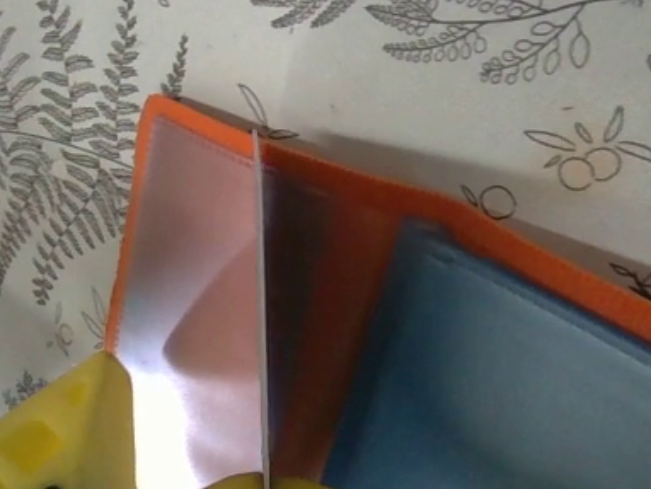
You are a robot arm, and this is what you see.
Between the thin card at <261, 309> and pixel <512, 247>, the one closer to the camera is pixel <512, 247>.
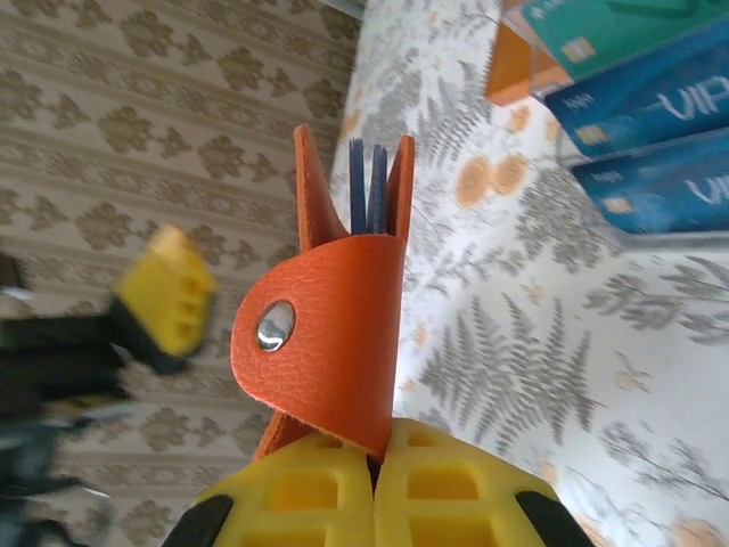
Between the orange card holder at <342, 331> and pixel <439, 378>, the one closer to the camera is the orange card holder at <342, 331>.
